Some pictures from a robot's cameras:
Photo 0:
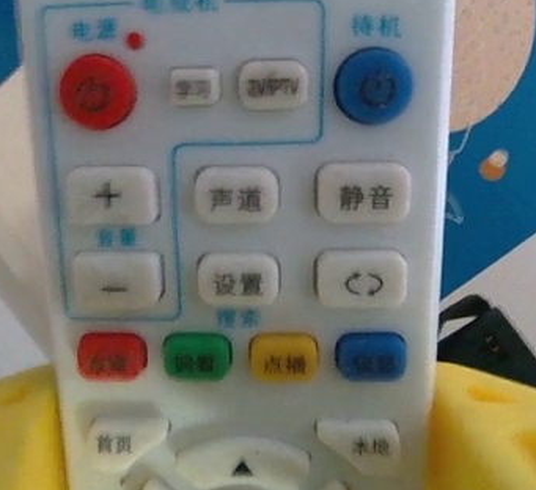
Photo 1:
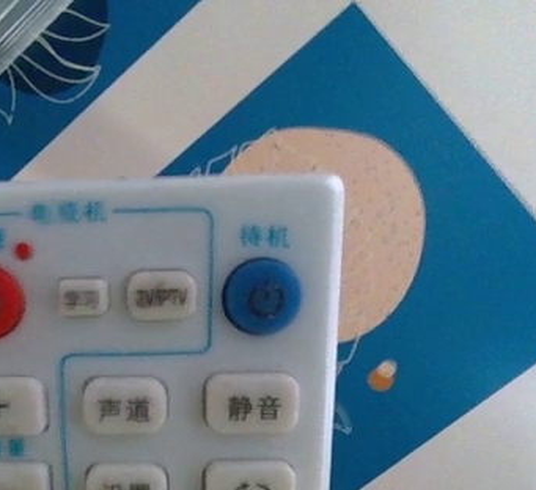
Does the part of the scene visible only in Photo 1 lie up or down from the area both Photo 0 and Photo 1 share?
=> up
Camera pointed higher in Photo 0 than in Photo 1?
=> no
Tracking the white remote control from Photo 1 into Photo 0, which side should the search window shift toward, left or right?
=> right
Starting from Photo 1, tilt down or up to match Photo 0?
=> down
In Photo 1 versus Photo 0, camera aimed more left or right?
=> right
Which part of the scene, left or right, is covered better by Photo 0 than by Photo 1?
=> left
